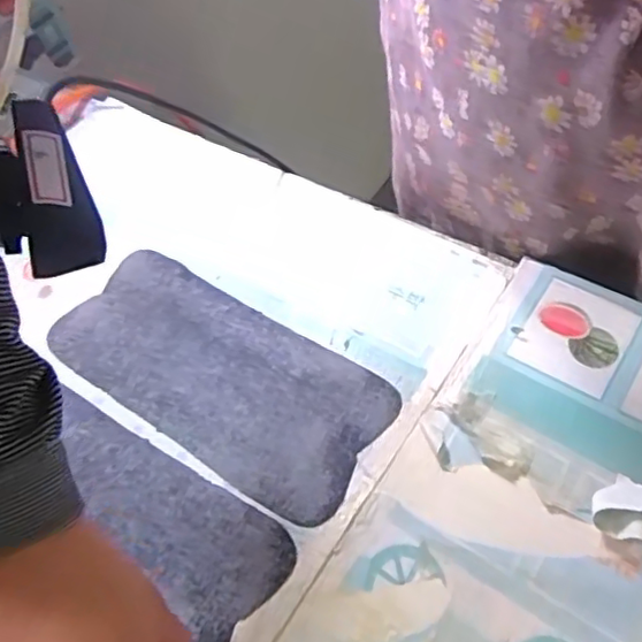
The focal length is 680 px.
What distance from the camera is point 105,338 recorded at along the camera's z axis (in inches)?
17.96

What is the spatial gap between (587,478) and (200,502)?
0.683 feet

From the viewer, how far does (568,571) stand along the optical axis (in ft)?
1.108

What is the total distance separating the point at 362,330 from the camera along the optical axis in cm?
43.0

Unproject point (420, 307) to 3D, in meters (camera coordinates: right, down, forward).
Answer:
(0.065, -0.009, 0.435)

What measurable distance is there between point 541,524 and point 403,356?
0.125m

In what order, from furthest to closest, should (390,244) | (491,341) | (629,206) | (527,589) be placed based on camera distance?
(390,244) → (491,341) → (629,206) → (527,589)

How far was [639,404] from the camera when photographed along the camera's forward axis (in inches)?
14.83

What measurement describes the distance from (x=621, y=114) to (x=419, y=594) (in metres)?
0.251

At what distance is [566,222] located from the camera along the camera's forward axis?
408mm

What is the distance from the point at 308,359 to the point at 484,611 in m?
0.172

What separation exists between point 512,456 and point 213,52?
48.6 cm

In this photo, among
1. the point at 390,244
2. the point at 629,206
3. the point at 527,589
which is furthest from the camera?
the point at 390,244

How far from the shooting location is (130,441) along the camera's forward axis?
406mm

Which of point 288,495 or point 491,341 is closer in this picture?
point 288,495

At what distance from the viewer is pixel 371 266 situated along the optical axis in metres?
0.461

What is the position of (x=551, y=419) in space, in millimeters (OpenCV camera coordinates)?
(132, 56, 382)

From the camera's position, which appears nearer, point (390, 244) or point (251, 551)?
point (251, 551)

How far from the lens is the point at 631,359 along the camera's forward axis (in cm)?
39.3

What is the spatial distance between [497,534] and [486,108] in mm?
227

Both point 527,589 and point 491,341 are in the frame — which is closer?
point 527,589

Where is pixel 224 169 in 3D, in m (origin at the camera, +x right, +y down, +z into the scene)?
(-0.075, -0.121, 0.548)

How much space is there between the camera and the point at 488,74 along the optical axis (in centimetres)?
34.5
